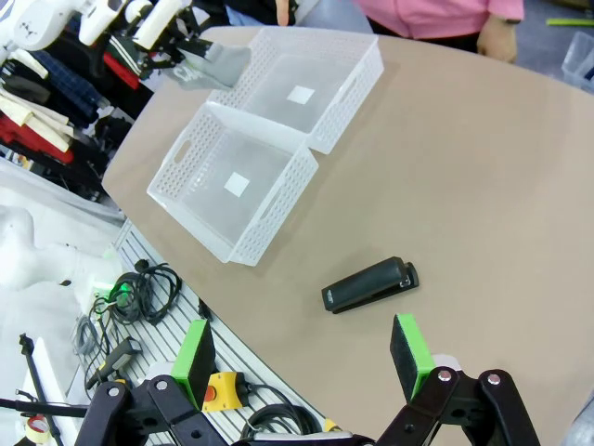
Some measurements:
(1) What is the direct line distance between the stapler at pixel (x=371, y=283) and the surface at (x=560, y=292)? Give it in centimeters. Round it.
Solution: 24 centimeters
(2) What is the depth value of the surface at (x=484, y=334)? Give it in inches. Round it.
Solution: 13 inches
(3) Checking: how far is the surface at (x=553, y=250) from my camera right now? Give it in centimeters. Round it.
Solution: 33 centimeters
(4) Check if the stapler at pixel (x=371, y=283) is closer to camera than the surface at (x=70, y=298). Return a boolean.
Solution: true
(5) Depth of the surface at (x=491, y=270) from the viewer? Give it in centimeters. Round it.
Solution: 36 centimeters
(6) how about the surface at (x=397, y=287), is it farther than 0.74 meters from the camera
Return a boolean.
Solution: false
